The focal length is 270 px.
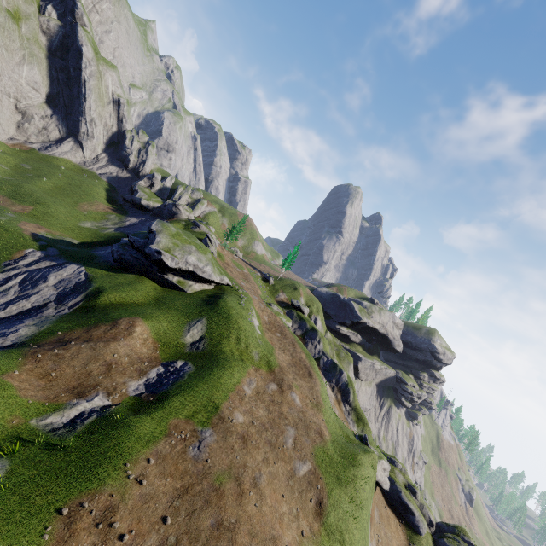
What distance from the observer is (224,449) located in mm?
18297

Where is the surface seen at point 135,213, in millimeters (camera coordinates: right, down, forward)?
(-30139, -12970, 59719)

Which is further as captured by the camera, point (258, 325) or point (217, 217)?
point (217, 217)

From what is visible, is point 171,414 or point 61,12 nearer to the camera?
point 171,414

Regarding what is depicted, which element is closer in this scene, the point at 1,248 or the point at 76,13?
the point at 1,248

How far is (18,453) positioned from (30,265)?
26.0m

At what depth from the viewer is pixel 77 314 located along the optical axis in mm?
26438

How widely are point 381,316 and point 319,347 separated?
29.9m

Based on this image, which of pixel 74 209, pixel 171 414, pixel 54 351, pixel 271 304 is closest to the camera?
pixel 171 414

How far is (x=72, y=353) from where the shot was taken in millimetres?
21062

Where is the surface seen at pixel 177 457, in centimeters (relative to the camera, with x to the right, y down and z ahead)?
(-571, 1109, 1639)

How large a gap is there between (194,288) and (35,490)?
84.3 ft

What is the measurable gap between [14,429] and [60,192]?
2092 inches

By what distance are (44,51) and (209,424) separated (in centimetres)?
9180

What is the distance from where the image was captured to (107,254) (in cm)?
3888

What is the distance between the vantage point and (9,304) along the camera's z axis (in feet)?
88.1

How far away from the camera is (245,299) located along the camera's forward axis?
1538 inches

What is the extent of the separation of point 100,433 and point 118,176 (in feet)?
227

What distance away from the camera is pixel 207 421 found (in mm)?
19797

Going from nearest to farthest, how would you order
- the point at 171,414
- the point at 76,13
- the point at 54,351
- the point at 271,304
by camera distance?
the point at 171,414 < the point at 54,351 < the point at 271,304 < the point at 76,13

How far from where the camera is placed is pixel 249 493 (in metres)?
16.4

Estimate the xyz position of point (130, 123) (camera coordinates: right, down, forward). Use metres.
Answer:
(-38.50, -40.58, 74.00)

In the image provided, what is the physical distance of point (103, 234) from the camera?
4888cm
